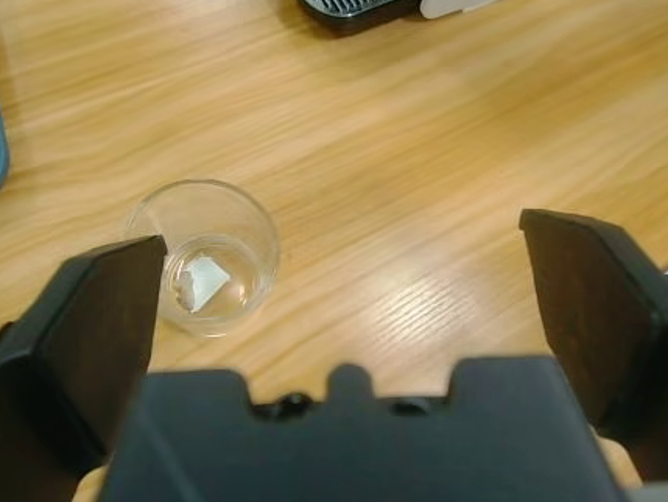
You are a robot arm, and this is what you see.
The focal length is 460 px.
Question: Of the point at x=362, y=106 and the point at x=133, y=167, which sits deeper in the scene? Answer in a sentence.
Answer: Comparing how far the point at x=362, y=106 and the point at x=133, y=167 are from the camera, the farther is the point at x=362, y=106.

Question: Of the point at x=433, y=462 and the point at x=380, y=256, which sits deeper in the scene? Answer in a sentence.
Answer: Comparing how far the point at x=433, y=462 and the point at x=380, y=256 are from the camera, the farther is the point at x=380, y=256.

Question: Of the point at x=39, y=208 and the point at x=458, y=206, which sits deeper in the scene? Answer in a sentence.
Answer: Comparing how far the point at x=39, y=208 and the point at x=458, y=206 are from the camera, the farther is the point at x=458, y=206.

